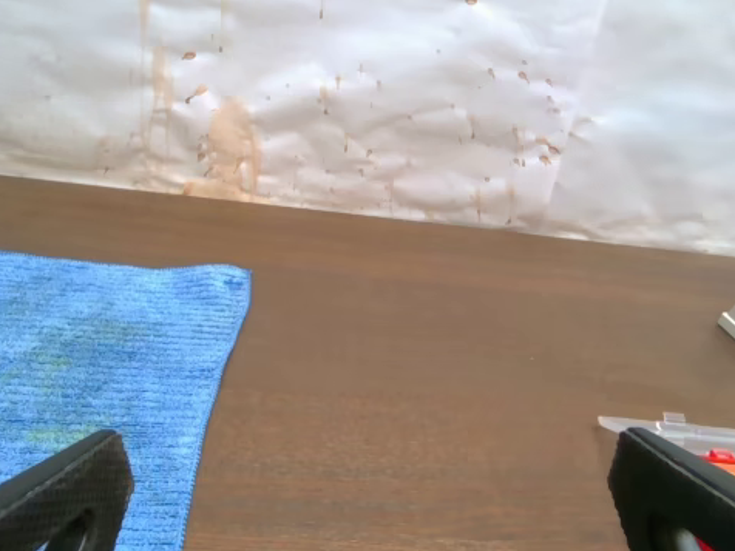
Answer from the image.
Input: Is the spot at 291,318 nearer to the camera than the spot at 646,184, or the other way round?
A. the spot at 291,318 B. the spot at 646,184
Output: A
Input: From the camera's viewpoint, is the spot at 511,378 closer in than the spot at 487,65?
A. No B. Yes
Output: B
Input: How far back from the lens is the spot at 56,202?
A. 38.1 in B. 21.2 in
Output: B
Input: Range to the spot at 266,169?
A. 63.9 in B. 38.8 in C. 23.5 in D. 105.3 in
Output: C
